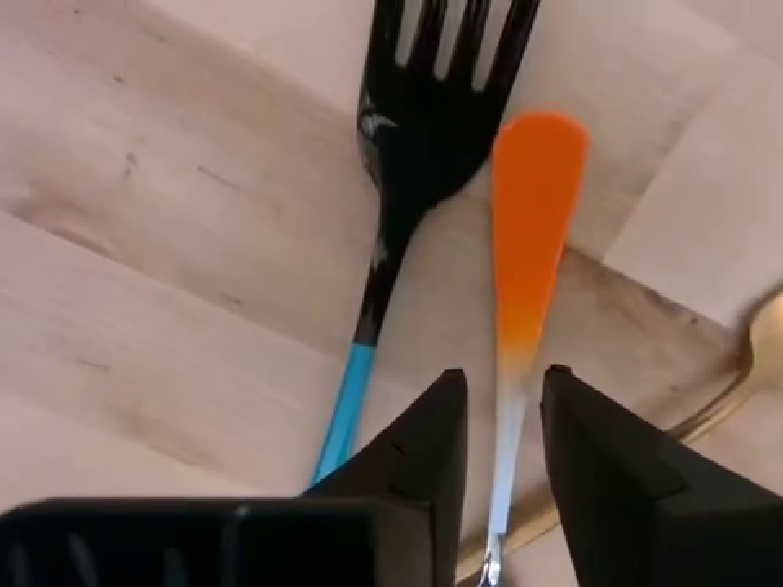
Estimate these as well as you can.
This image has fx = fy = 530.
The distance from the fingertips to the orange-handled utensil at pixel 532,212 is 3.7 centimetres.
